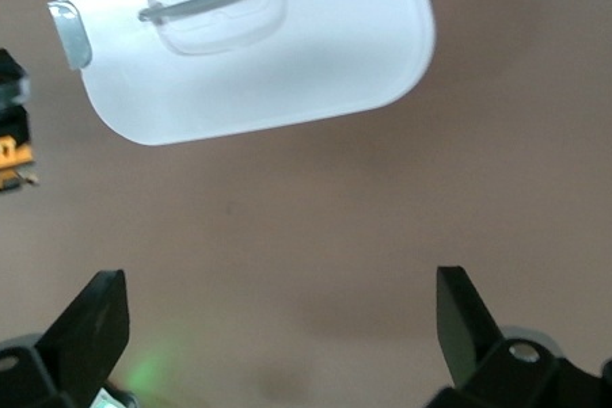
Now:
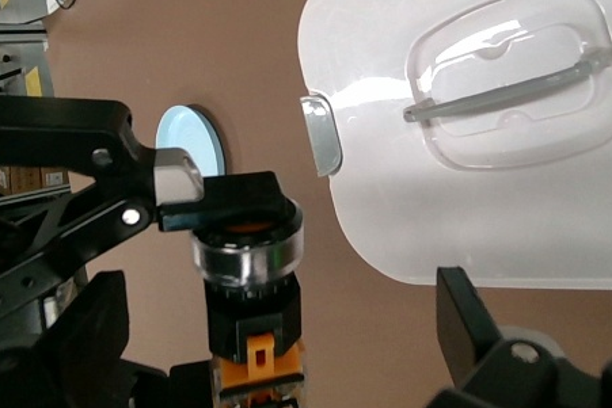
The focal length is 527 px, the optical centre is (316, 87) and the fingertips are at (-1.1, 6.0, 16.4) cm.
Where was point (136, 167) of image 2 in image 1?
out of view
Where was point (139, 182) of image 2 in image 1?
out of view
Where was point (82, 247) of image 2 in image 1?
out of view
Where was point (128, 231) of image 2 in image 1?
out of view
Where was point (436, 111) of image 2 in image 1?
[163, 12]
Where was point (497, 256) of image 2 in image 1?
[212, 115]
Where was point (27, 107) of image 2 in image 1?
out of view
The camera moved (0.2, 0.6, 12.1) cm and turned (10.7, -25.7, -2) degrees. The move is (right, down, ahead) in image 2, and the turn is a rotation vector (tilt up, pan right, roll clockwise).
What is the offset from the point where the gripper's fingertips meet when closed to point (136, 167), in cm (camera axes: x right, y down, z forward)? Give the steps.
Same point in image 1: out of view, so can't triangulate
Estimated depth ~ 16.1 cm
Right of the camera = (x - centre x) * depth / focal length = (136 - 316) * 16.1 / 527 = -5.5 cm
Down from the camera = (y - centre y) * depth / focal length = (167 - 87) * 16.1 / 527 = 2.4 cm
From the fingertips = (right, down, depth) - fingertips = (-5.5, 2.4, 16.1) - (-1.1, 6.0, 16.4) = (-4.4, -3.6, -0.3) cm
If I closed now, would that point be between the fingertips? no
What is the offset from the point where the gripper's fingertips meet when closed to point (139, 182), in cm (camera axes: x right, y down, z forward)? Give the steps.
Same point in image 1: out of view, so can't triangulate
Estimated depth ~ 16.4 cm
Right of the camera = (x - centre x) * depth / focal length = (139 - 316) * 16.4 / 527 = -5.5 cm
Down from the camera = (y - centre y) * depth / focal length = (182 - 87) * 16.4 / 527 = 3.0 cm
From the fingertips = (right, down, depth) - fingertips = (-5.5, 3.0, 16.4) - (-1.1, 6.0, 16.4) = (-4.4, -3.0, 0.0) cm
If I closed now, would that point be between the fingertips? no
